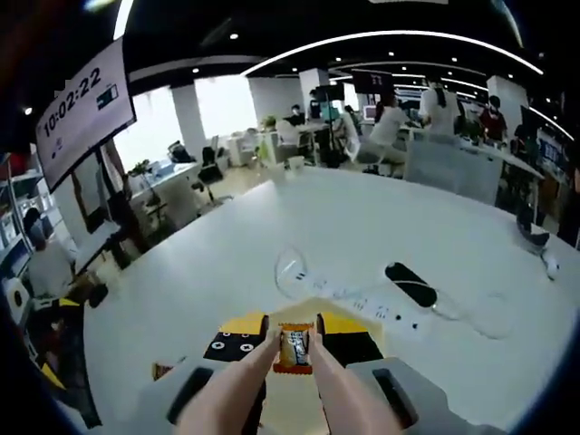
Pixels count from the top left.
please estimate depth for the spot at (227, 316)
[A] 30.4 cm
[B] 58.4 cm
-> A
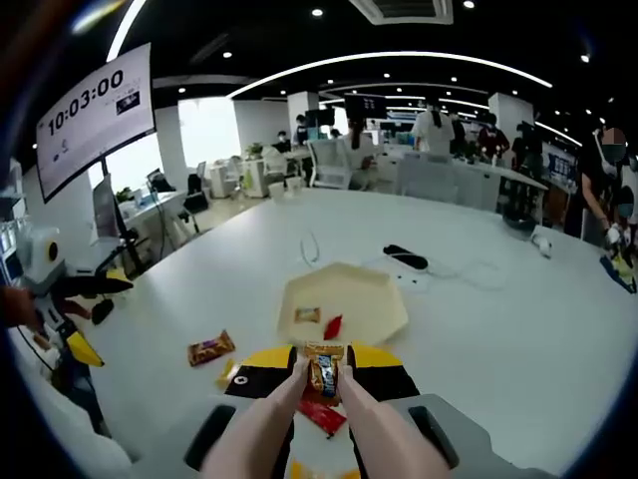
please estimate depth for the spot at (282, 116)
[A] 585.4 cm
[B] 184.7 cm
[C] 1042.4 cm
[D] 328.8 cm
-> A
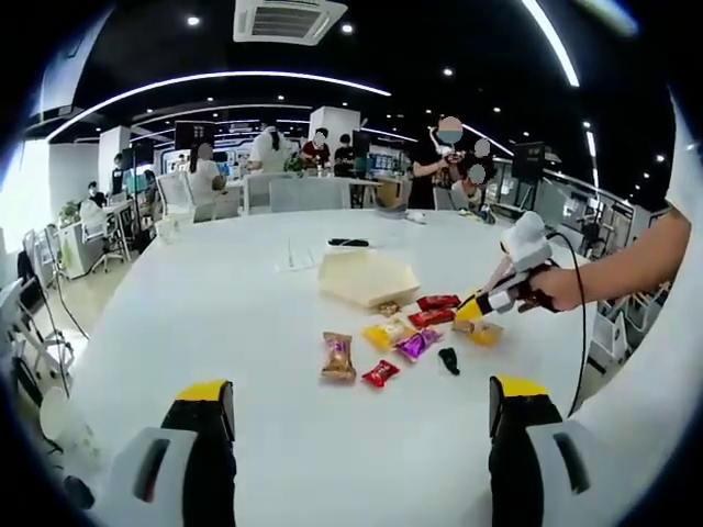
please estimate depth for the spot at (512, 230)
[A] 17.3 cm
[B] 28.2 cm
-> B
